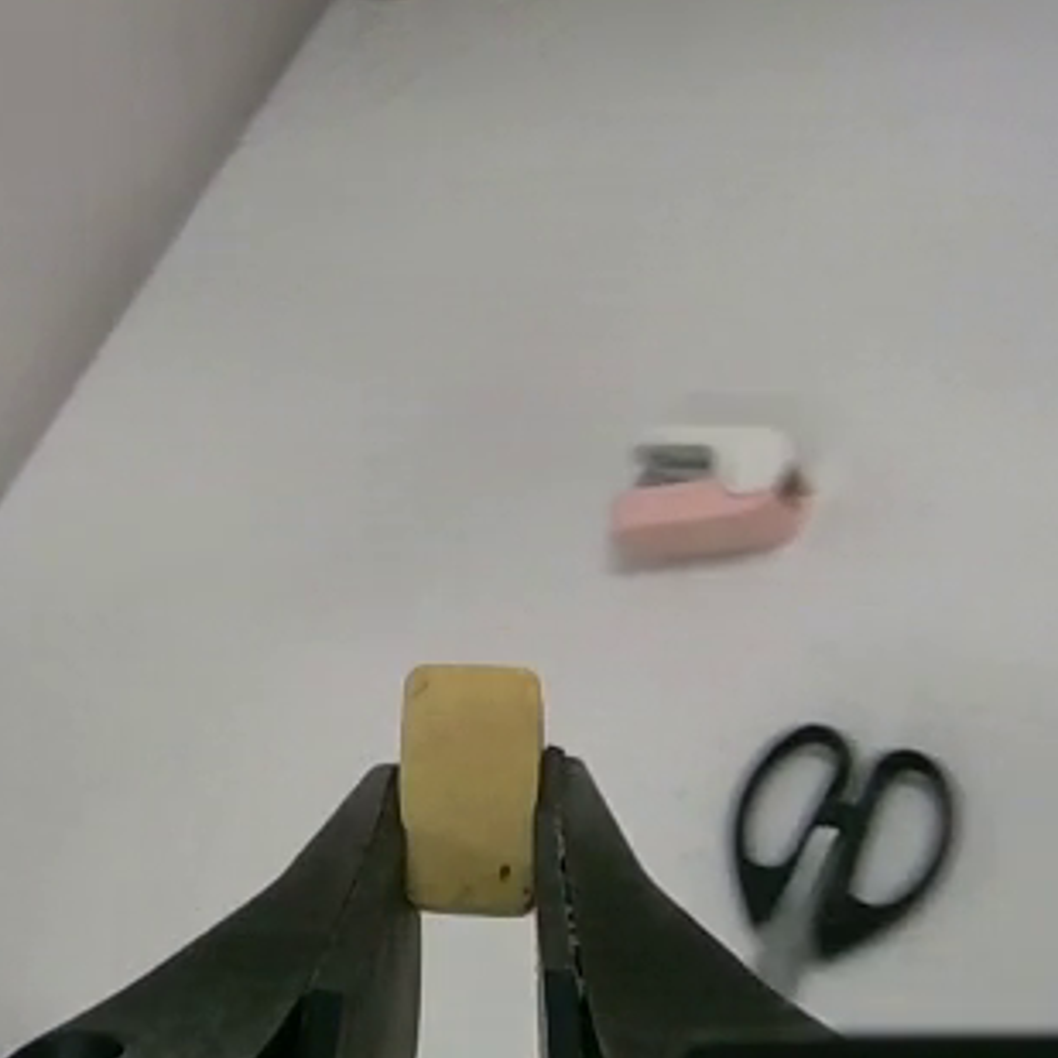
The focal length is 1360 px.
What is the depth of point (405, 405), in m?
0.576
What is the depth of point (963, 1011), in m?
0.335
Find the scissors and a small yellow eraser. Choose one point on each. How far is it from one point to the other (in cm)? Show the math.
Scissors: pixel (833, 922), depth: about 35.9 cm
Small yellow eraser: pixel (474, 724), depth: about 12.7 cm
Offset in the image plane: about 11.1 cm
Depth offset = 35.9 - 12.7 = 23.2 cm
Distance = sqrt(offset in the image plane^2 + depth offset^2) = sqrt(11.1^2 + 23.2^2) = 25.7 cm
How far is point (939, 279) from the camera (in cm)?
46.0
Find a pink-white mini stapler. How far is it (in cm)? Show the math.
Location: (717, 487)
Opposite edges: (621, 494), (809, 494)
Size in pixels = 809 - 621 = 188 px
Physical size: about 6.1 cm
Depth = focal length * physical size / size in pixels = 1360 * 6.1 / 188 = 44.1 cm
